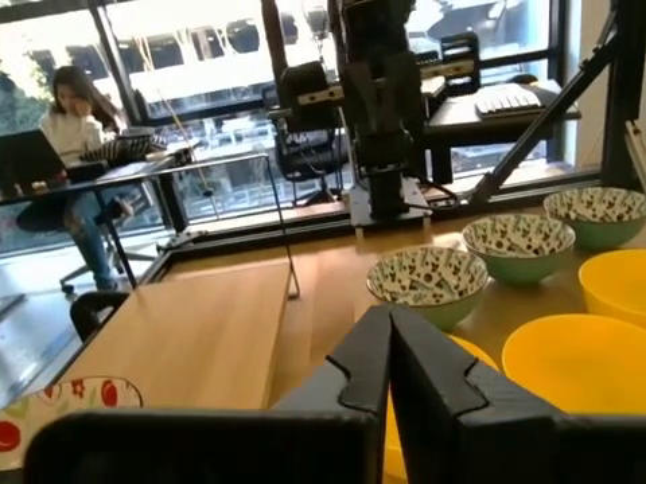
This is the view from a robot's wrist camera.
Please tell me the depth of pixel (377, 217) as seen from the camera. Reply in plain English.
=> Close to 27.3 inches.
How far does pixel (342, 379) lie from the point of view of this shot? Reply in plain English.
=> It's about 2.6 inches away.
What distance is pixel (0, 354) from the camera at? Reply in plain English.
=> About 85.8 inches.
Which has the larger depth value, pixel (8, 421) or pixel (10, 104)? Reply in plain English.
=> I'd go with pixel (10, 104).
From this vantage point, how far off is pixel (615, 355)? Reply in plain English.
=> Depth: 12.8 inches.
